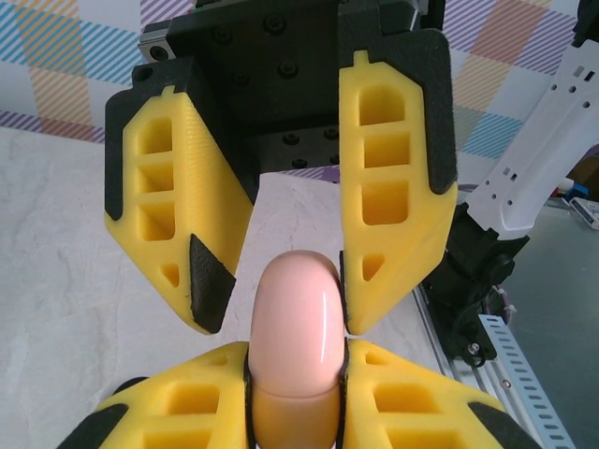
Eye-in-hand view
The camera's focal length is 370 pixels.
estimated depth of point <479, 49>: 61.0 centimeters.
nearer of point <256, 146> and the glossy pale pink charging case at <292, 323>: The glossy pale pink charging case at <292, 323>.
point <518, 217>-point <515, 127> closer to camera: Point <518, 217>.
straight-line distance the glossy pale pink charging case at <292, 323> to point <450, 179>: 4.5 centimeters.
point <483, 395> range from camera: 6.4 centimeters.
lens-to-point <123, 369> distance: 34.9 centimeters.
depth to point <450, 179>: 7.9 centimeters.
